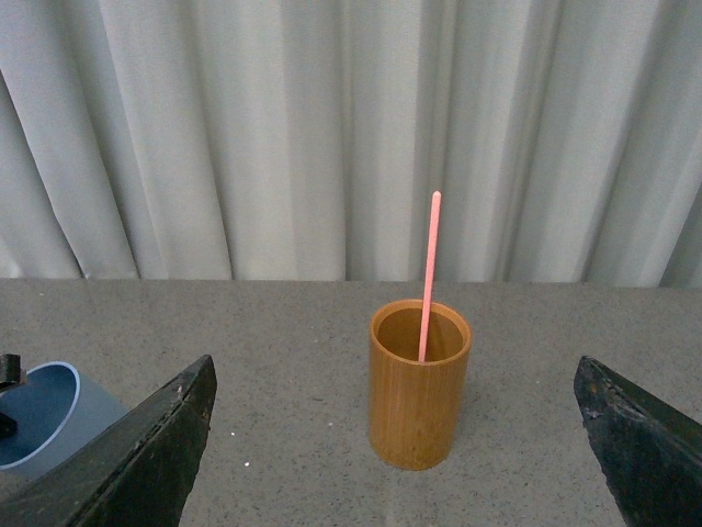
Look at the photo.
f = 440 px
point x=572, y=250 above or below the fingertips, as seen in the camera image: above
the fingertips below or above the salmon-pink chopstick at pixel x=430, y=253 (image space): below
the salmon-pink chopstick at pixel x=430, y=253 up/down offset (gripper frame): 10.7 cm down
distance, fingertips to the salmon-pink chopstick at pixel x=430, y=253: 28.5 cm
